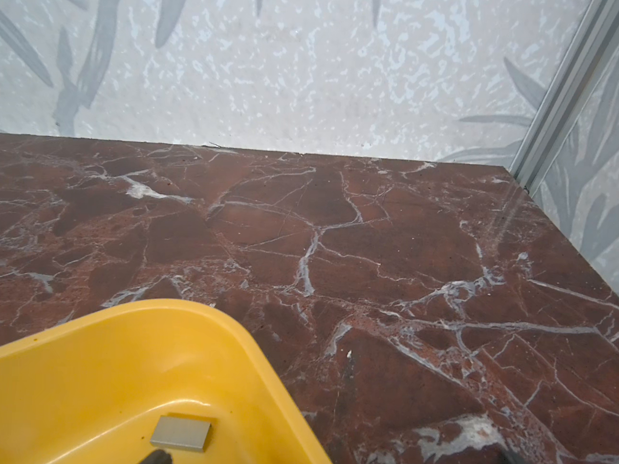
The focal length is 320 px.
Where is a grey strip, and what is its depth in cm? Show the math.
Location: (613, 10)
Edges: (557, 73), (590, 92)
Apparent size = sqrt((590 - 557)**2 + (92 - 73)**2) = 38 px
Physical size ~ 4.3 cm
Depth = focal length * physical size / apparent size = 320 * 4.3 / 38 = 36.2 cm
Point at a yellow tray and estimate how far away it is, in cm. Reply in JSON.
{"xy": [42, 413], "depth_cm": 13.8}
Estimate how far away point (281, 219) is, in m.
0.310
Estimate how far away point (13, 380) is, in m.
0.125
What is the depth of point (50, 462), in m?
0.150
